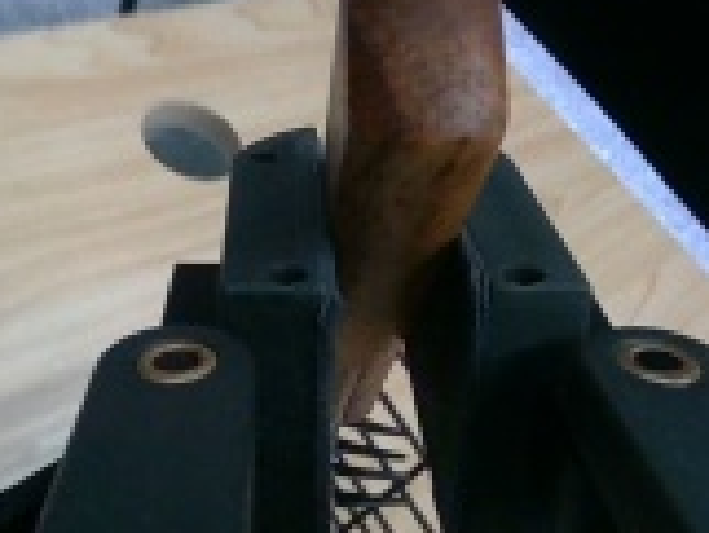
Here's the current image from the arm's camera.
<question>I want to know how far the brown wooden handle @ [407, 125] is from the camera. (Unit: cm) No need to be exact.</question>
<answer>7 cm</answer>
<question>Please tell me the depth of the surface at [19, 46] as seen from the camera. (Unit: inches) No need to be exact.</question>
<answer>17 in</answer>
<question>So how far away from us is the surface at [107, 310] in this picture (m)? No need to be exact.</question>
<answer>0.37 m</answer>
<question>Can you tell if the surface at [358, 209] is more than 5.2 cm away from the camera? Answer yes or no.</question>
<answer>yes</answer>
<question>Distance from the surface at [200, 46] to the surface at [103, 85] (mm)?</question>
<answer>68 mm</answer>
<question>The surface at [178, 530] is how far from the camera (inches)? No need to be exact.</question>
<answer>2 in</answer>
